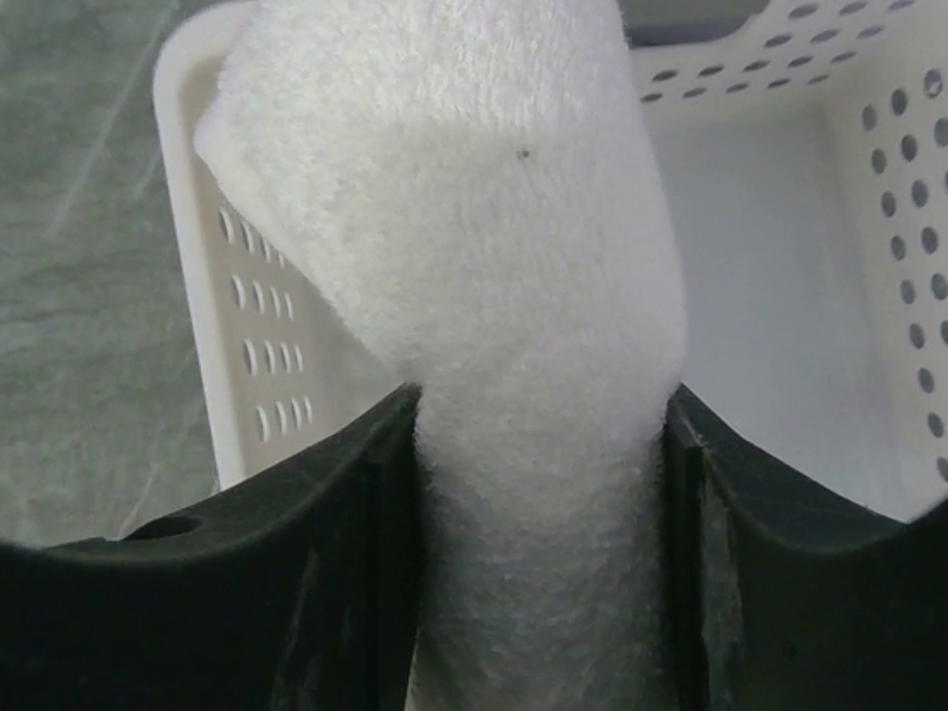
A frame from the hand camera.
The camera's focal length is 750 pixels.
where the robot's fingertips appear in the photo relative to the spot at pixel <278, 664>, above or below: Above.
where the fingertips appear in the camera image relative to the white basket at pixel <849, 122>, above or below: Below.
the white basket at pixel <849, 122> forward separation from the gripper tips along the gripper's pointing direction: 0.133 m.
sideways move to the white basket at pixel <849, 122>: Right: 0.100 m.
